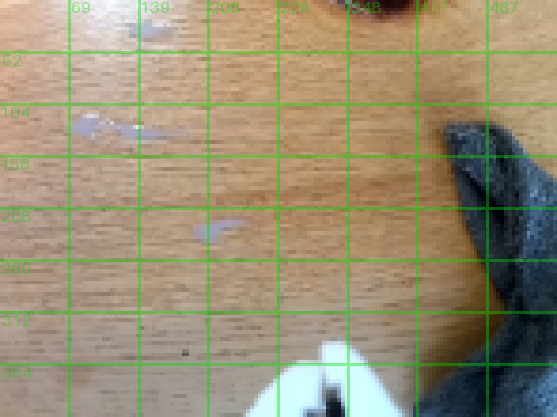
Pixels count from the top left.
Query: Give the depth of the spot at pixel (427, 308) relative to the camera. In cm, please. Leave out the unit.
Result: 8.2
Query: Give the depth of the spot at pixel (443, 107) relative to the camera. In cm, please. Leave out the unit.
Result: 8.8
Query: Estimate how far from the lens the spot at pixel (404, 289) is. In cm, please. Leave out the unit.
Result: 8.3
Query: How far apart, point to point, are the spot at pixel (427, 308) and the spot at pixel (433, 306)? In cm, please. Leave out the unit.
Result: 0.2
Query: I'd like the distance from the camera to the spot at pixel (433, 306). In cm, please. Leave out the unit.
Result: 8.3
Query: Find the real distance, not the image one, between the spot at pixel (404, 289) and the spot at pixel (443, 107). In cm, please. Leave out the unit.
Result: 6.5
